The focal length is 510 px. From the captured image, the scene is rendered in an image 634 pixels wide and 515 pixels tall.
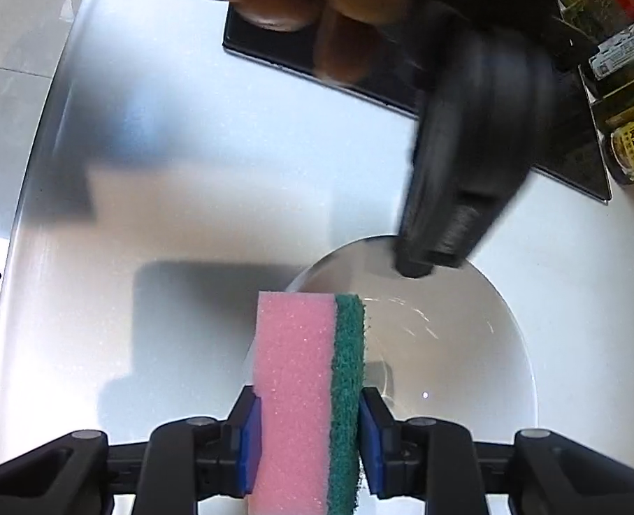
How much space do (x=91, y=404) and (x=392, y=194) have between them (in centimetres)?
23.4

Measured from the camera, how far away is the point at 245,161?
1.020ft

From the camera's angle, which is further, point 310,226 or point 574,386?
point 574,386

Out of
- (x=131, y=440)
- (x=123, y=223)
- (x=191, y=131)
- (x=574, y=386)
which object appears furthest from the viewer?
(x=574, y=386)

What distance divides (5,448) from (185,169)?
7.20 inches

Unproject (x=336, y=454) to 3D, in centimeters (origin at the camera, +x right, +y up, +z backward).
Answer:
(0.5, -4.9, -12.3)

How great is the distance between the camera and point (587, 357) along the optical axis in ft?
1.35

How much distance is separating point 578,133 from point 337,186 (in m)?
0.31

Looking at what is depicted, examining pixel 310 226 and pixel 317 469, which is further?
pixel 310 226

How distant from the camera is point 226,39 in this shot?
325 mm

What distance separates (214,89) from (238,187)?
0.07m

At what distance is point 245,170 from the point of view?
0.31 m

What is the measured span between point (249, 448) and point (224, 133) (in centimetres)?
24.0

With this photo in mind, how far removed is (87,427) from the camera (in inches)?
9.18

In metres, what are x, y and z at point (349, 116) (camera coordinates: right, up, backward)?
(0.022, 0.099, -0.356)

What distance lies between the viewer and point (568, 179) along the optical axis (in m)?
0.46

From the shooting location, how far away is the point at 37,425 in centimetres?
22.2

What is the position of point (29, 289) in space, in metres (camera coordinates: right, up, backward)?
(-0.147, -0.016, -0.237)

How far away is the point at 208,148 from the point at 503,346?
20.1 centimetres

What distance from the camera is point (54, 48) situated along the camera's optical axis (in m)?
1.10

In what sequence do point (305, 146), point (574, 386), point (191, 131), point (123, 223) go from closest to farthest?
point (123, 223) < point (191, 131) < point (305, 146) < point (574, 386)

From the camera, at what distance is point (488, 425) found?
251 millimetres

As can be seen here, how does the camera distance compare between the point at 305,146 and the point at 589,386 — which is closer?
the point at 305,146
